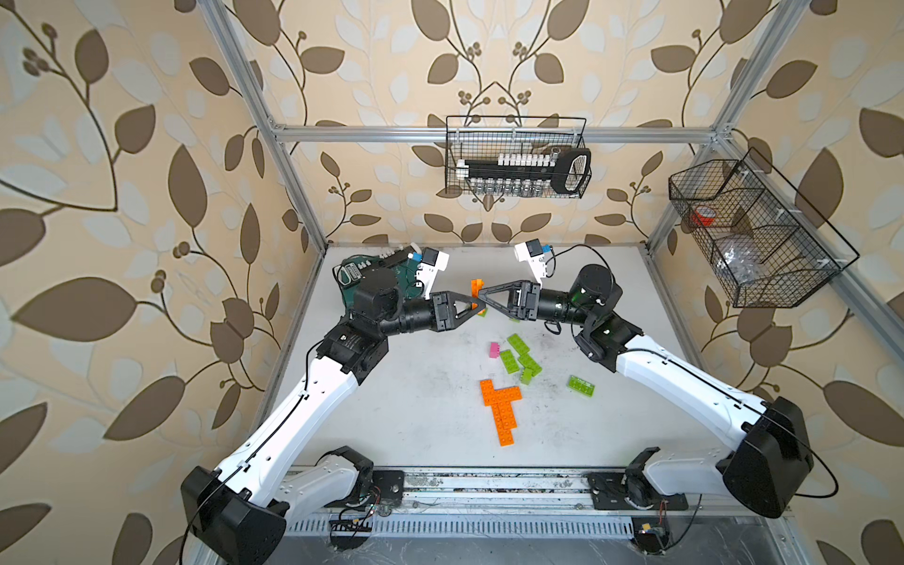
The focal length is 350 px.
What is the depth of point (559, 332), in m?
0.647
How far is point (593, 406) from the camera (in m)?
0.878
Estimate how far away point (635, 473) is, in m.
0.664
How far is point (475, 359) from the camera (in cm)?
96.3
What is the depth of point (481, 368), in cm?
94.1
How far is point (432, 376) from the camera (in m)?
0.925
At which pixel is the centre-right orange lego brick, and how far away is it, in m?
(507, 418), 0.845 m
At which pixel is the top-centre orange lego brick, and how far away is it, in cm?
(503, 395), 87.4 cm
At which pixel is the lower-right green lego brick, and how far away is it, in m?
(582, 386), 0.904 m
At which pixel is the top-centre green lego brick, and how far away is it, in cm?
(515, 341), 99.3 cm
